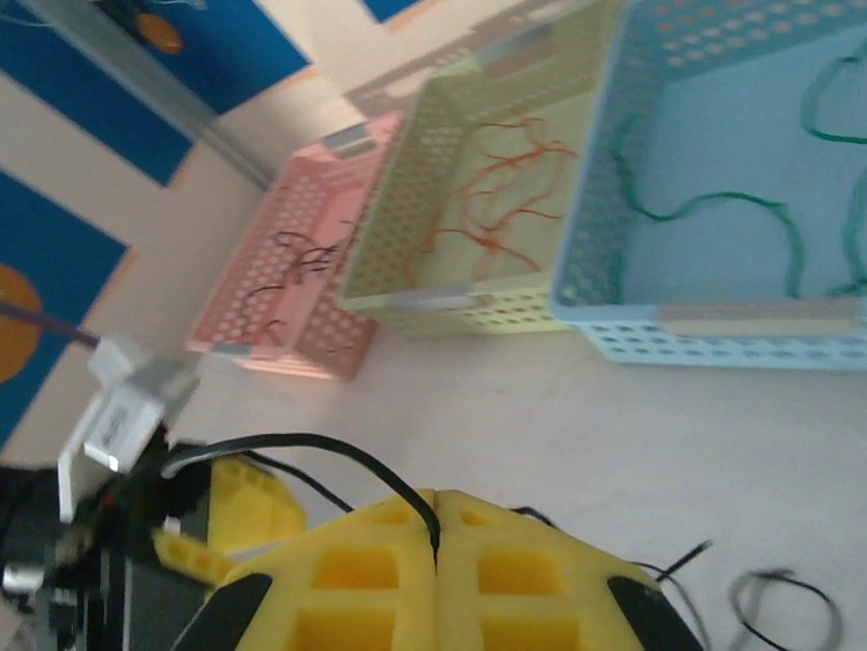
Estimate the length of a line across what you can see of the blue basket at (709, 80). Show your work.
True span ≈ 16.3 cm
Opposite edges: (579, 185), (852, 185)
Apparent span = 852 - 579 = 273 px
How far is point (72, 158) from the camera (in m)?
0.72
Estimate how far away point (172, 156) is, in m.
0.83
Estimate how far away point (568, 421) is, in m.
0.36
